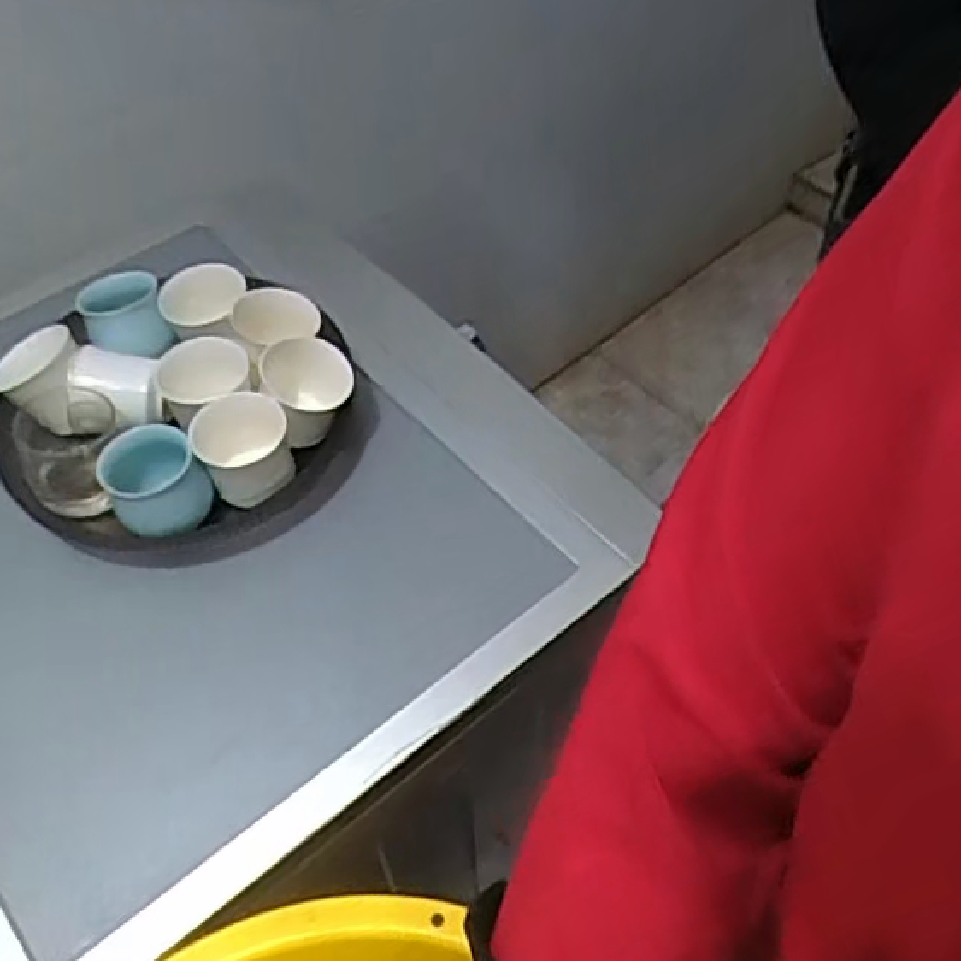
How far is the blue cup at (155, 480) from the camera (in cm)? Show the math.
Endpoints: (129, 428), (181, 533)
Actual size ≈ 8.4 cm
Apparent size = √((181 − 129)² + (533 − 428)²) = 117 px
Focal length ≈ 960 px
Depth = focal length × actual size / apparent size = 960 × 8.4 / 117 = 68.9 cm
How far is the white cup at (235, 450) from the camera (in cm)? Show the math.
Endpoints: (215, 399), (274, 495)
Actual size ≈ 8.3 cm
Apparent size = √((274 − 215)² + (495 − 399)²) = 113 px
Depth = focal length × actual size / apparent size = 960 × 8.3 / 113 = 70.5 cm
